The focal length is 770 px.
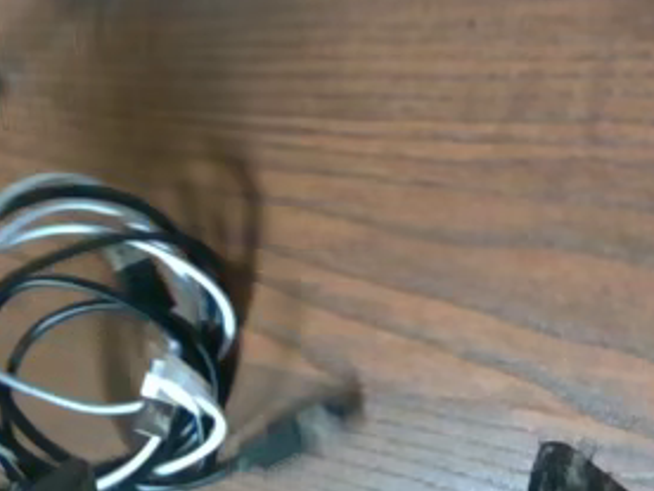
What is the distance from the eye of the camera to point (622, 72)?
8.91 inches

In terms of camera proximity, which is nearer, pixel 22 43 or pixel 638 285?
pixel 638 285

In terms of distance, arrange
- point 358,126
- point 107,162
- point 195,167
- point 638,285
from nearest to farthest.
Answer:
point 638,285 → point 358,126 → point 195,167 → point 107,162

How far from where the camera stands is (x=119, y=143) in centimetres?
32.8

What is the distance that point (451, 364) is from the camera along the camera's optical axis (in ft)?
0.799

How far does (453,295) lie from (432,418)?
0.130 ft

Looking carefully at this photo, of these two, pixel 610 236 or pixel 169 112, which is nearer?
pixel 610 236

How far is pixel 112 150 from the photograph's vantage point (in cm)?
32.9

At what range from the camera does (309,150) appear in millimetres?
278

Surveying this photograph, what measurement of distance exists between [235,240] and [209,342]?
40mm

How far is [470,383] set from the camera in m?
0.240

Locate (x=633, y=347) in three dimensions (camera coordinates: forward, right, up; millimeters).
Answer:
(218, 85, -28)

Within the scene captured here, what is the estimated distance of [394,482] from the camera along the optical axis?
0.820ft

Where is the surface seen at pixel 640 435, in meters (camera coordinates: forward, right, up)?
(0.215, 0.086, -0.052)

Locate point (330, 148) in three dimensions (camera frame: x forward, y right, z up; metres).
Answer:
(0.274, 0.001, 0.034)

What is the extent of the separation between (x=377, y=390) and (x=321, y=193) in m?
0.071

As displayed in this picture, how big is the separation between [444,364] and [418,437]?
2.5cm

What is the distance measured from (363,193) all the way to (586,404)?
9.8 cm

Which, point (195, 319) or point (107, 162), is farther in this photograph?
point (107, 162)

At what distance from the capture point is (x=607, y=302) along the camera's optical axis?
8.74 inches

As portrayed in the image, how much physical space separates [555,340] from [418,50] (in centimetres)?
10.5

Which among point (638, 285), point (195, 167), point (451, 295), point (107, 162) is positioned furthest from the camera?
point (107, 162)

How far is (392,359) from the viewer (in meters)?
0.254
